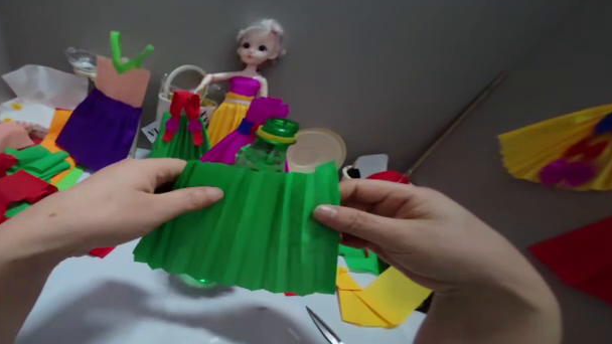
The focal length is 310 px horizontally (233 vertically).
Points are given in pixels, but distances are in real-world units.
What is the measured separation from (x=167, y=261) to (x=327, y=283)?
13.2 cm

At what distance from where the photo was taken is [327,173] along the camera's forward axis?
24.3cm

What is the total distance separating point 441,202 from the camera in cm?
24.0

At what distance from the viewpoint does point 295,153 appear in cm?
68.9

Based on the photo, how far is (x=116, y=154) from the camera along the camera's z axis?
18.30 inches

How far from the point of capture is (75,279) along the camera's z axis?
25.8cm

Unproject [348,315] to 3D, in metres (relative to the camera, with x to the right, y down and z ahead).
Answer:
(0.057, 0.223, 0.378)

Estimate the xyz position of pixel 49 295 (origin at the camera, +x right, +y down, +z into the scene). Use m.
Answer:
(-0.243, 0.153, 0.224)

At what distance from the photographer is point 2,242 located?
0.107 meters

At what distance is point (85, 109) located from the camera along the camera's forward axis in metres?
0.462

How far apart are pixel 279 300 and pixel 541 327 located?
0.725ft

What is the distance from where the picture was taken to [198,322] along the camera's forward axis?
0.274 m

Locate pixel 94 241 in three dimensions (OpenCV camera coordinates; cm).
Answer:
(-10.3, 4.2, 13.3)

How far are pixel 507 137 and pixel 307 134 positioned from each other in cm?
26.7

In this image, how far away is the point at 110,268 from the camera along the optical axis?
29.3 centimetres

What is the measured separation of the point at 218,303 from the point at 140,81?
0.423 meters
